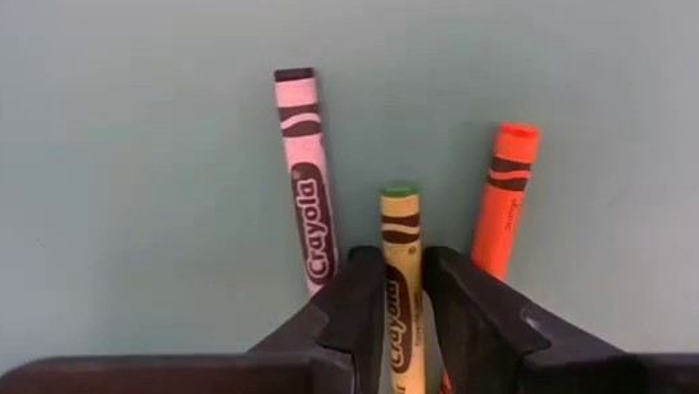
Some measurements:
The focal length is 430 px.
Seen from the camera, the spot at 377,88 lies at a depth of 8.7 cm.
The estimated distance from the green crayon seen at 398,299 to the spot at 653,84 is 7.2 cm.
The distance between the camera and the green crayon seen at 398,299 comes out to 10.0 cm.
The distance between the camera and the spot at 541,285 comes out to 10.6 cm.
Going straight from the spot at 576,207 to the spot at 651,332 covers 4.6 cm.
The estimated depth of the spot at 576,207 from the camera is 9.7 cm.
